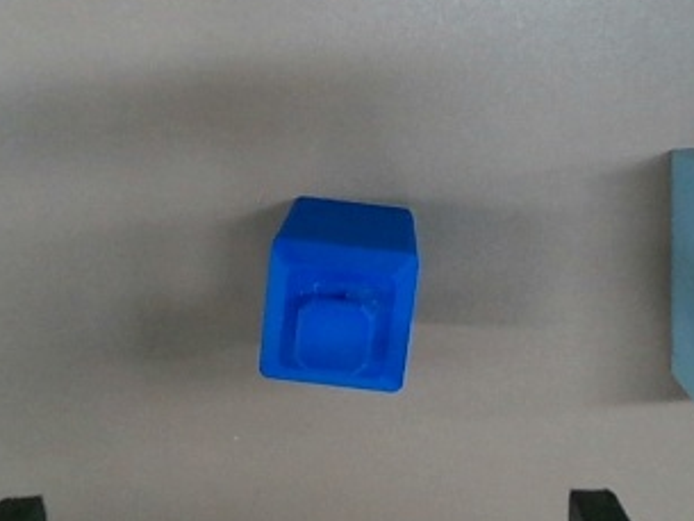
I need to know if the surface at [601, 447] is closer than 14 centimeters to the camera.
No.
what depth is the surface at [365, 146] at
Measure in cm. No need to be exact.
Depth: 33 centimeters.
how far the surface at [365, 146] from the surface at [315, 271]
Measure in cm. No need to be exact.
Looks like 8 centimeters.
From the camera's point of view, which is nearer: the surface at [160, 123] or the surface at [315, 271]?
The surface at [315, 271] is closer to the camera.
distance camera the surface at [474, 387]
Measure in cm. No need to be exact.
35 centimeters or so.
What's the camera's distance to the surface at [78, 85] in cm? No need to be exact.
Looks like 33 centimeters.
